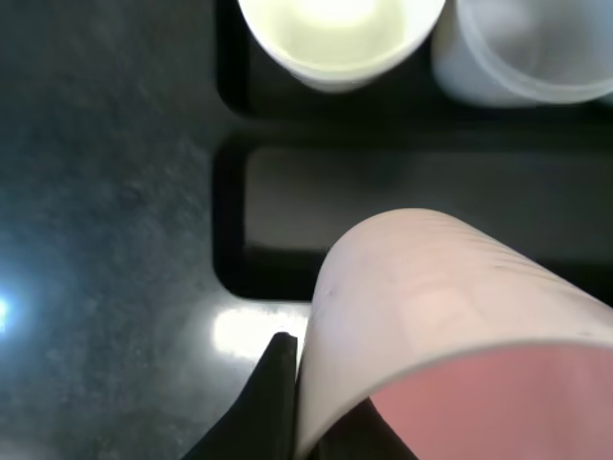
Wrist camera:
[request] So is the spot at (531, 247) further from the camera than 5 inches, would you say?
[reply] yes
[request] camera to the spot at (391, 78) distance pls
Measure in inches. Number only.
[reply] 9.1
[request] Tell me if the spot at (78, 368) is beyond 6 inches from the camera.
[reply] yes
